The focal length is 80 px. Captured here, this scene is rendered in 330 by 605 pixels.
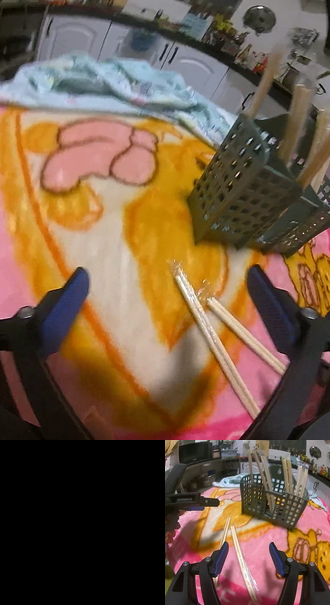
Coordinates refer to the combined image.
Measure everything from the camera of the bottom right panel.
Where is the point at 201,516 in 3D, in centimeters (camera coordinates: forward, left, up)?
(26.5, 17.0, 2.4)

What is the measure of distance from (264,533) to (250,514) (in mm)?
80

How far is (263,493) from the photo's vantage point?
0.617ft

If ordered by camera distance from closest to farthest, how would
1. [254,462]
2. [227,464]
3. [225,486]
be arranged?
[225,486] < [254,462] < [227,464]

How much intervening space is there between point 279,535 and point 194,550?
0.230 m

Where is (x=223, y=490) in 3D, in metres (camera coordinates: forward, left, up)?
(0.427, 0.141, 0.187)

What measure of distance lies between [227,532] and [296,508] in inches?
7.39

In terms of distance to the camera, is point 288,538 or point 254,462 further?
point 254,462

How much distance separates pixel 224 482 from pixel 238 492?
0.186 meters

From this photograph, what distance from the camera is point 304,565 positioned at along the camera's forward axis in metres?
0.064

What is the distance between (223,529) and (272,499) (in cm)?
15.3

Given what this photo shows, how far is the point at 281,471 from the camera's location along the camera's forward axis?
186mm

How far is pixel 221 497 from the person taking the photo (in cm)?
35.9

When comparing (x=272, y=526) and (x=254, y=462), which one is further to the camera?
(x=254, y=462)

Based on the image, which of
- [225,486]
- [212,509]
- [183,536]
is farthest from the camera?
[225,486]

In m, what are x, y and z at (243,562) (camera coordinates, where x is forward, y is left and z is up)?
(0.153, 0.008, -0.082)

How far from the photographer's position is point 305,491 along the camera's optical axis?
6.50 inches

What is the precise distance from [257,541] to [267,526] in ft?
0.193

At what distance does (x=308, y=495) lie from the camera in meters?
0.138

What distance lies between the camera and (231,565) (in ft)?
0.490

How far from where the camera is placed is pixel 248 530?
218mm

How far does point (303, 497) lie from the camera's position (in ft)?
0.582

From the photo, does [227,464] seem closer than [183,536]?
No
